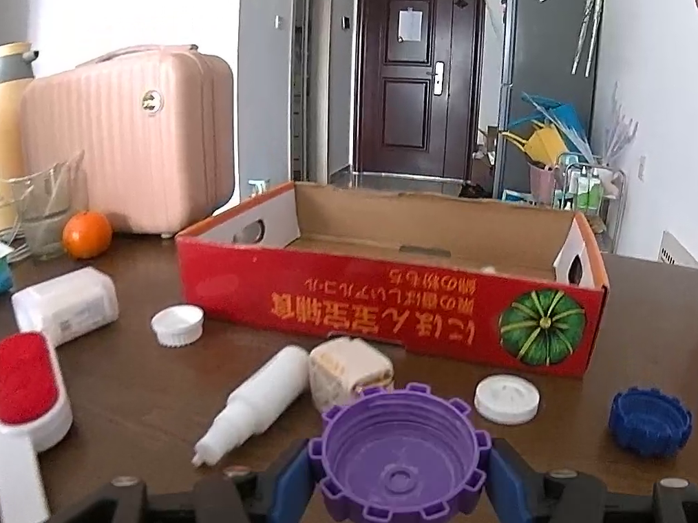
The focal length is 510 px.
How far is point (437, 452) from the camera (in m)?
0.140
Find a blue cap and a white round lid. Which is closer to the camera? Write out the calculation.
Blue cap: at (648, 423), depth ≈ 27.7 cm
White round lid: at (503, 398), depth ≈ 31.1 cm
Depths: 27.7 < 31.1
Answer: blue cap
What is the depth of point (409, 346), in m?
0.369
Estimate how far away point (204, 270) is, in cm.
38.1
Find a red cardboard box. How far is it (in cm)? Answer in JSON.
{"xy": [480, 281], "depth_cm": 33.0}
